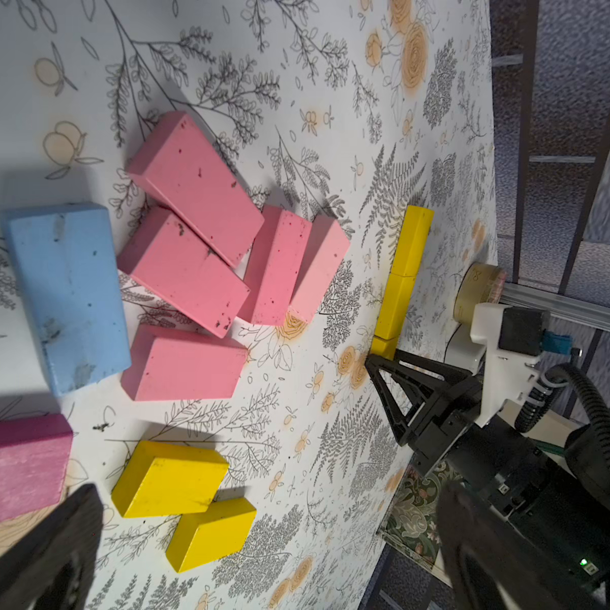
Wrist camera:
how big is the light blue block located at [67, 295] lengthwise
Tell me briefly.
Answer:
Taking its longest dimension, the light blue block located at [67, 295] measures about 6.1 cm.
